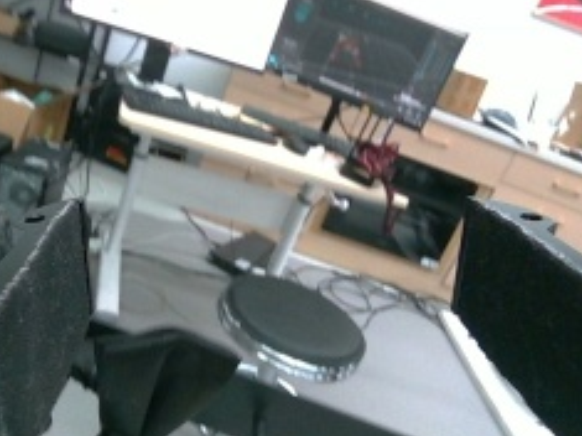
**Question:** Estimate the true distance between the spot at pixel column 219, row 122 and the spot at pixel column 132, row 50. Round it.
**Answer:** The distance from the spot at pixel column 219, row 122 to the spot at pixel column 132, row 50 is 1.7 metres.

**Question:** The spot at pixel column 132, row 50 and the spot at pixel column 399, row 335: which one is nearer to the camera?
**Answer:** Looking at the spot at pixel column 132, row 50 and the spot at pixel column 399, row 335, what sits nearer the lens is the spot at pixel column 399, row 335.

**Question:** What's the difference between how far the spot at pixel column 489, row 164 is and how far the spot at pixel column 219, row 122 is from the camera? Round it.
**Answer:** The extra depth of the spot at pixel column 489, row 164 over the spot at pixel column 219, row 122 is 1.1 metres.

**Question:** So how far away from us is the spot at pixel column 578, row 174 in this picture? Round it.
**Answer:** As far as I can tell, the spot at pixel column 578, row 174 is 2.6 metres from the camera.

